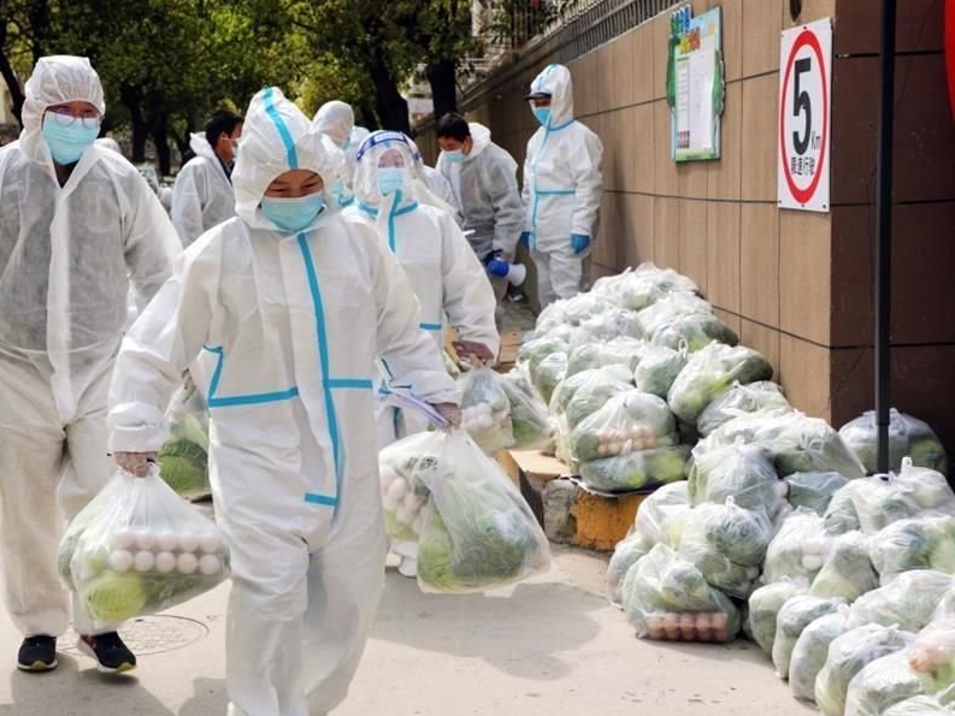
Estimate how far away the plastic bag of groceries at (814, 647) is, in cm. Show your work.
Opposite edges: (844, 604), (801, 701)
Physical size ≈ 32.1 cm
Apparent size = √((844 - 801)² + (701 - 604)²) = 106 px
Focal length ≈ 1490 px
Depth = focal length × physical size / apparent size = 1490 × 32.1 / 106 = 451.2 cm
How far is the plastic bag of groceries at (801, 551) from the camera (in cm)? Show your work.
Opposite edges: (809, 509), (764, 583)
Physical size ≈ 28.8 cm
Apparent size = √((809 - 764)² + (583 - 509)²) = 87 px
Depth = focal length × physical size / apparent size = 1490 × 28.8 / 87 = 493.2 cm
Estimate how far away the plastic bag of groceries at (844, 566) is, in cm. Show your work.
Opposite edges: (848, 531), (848, 602)
Physical size ≈ 22.4 cm
Apparent size = 602 - 531 = 71 px
Depth = focal length × physical size / apparent size = 1490 × 22.4 / 71 = 470.1 cm
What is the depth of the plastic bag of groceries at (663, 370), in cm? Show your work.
Opposite edges: (669, 348), (644, 392)
Physical size ≈ 23.0 cm
Apparent size = √((669 - 644)² + (392 - 348)²) = 51 px
Depth = focal length × physical size / apparent size = 1490 × 23.0 / 51 = 672.0 cm
